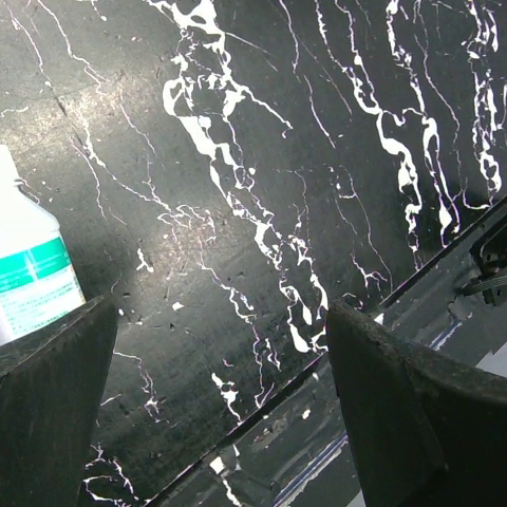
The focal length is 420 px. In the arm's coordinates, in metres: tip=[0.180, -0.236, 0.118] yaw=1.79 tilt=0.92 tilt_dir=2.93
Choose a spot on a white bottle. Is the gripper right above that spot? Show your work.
White bottle: at (10, 250)
Spot straight below the gripper: (136, 278)
Error right in the image ≈ -0.065 m
Error up in the image ≈ 0.020 m
Image right, in the arm's axes = (cos(yaw), sin(yaw)) = (cos(1.79), sin(1.79)) = (-0.217, 0.976)
Image up, in the arm's axes = (-sin(yaw), cos(yaw)) = (-0.976, -0.217)
Move = error right × image right + error up × image up = -0.065 × (-0.217, 0.976) + 0.020 × (-0.976, -0.217) = (-0.005, -0.068) m
Goal = tip + move = (0.180, -0.236) + (-0.005, -0.068) = (0.175, -0.304) m
Distance to move = √((-0.005)² + (-0.068)²) = 0.068 m
Lined up (within 0.02 m)? 0.068 ≥ 0.02, so no
